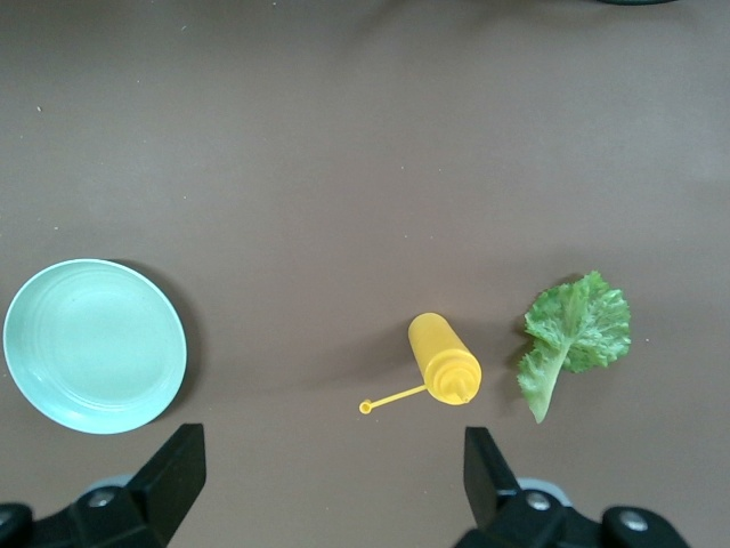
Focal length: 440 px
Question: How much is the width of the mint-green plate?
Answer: Approximately 20.4 cm.

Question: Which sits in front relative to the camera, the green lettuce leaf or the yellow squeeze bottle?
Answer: the yellow squeeze bottle

